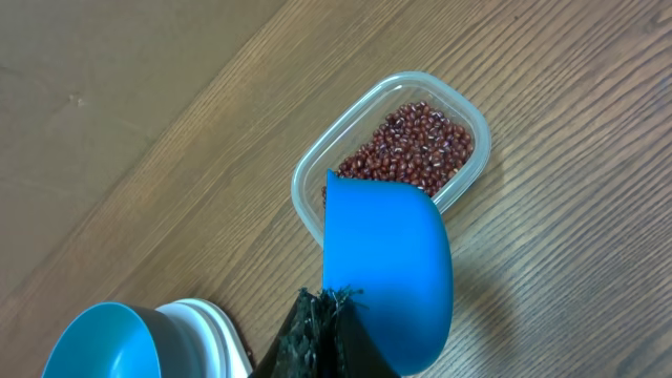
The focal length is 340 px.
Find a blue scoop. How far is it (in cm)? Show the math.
Pixel: (385, 236)
Edges: (323, 271), (451, 275)
Apparent size = sqrt((451 - 323)^2 + (275 - 271)^2) = 128 px
Real size: about 4.3 cm
Depth = focal length * real size / apparent size = 340 * 4.3 / 128 = 11.4 cm
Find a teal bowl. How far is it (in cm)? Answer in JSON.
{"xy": [122, 341], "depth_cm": 36.0}
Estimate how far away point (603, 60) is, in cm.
28.4
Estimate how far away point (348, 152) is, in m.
0.32
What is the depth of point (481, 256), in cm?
28.4
